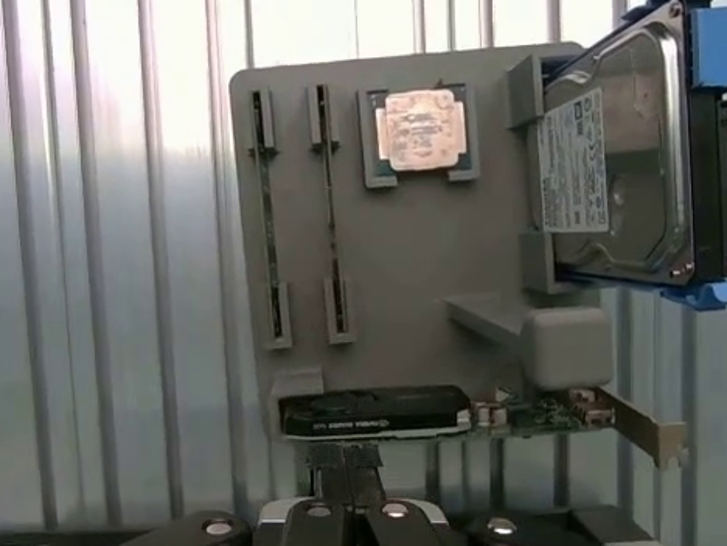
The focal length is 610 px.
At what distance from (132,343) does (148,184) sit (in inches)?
3.76

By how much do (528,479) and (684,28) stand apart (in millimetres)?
269

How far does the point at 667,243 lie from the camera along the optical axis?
0.765 ft

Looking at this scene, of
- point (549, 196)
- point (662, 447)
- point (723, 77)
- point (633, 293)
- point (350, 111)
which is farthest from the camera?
point (633, 293)

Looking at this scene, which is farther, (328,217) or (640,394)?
(640,394)

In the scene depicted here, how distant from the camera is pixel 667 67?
22.3 centimetres

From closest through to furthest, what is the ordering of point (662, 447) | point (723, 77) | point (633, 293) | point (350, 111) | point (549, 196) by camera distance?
point (723, 77) < point (662, 447) < point (549, 196) < point (350, 111) < point (633, 293)

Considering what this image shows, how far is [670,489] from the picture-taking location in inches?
15.54

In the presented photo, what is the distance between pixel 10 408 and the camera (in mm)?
353

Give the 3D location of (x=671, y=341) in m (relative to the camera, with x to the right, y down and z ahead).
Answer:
(0.188, 0.042, 0.389)

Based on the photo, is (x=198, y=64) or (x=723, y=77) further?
(x=198, y=64)

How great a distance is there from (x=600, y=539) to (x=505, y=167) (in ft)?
0.69

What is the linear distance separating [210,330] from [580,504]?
0.825ft

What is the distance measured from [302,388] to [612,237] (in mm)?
170

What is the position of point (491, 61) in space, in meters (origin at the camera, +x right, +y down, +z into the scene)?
(0.073, -0.122, 0.361)

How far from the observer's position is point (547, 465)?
0.39m

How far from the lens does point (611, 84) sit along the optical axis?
25.9 cm

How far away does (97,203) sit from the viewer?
351 millimetres

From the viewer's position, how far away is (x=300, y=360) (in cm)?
35.6

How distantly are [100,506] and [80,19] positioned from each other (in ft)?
0.96

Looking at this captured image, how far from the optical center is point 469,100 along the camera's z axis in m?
0.35

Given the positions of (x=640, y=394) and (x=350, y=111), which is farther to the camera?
(x=640, y=394)

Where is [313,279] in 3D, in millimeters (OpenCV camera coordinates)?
(-30, 4, 356)
